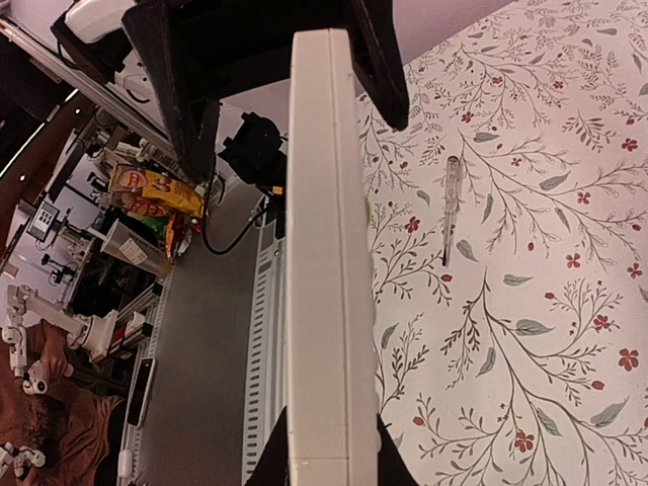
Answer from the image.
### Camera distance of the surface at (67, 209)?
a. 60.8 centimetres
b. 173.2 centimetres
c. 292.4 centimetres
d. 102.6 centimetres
c. 292.4 centimetres

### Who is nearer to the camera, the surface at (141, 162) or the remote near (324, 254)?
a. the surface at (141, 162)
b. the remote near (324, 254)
b. the remote near (324, 254)

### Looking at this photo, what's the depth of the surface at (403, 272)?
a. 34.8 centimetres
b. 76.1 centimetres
a. 34.8 centimetres

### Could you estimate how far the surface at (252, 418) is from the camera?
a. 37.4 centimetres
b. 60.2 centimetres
a. 37.4 centimetres

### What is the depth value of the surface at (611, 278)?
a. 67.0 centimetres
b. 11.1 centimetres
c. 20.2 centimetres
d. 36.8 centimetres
c. 20.2 centimetres

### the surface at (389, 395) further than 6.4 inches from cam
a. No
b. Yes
b. Yes

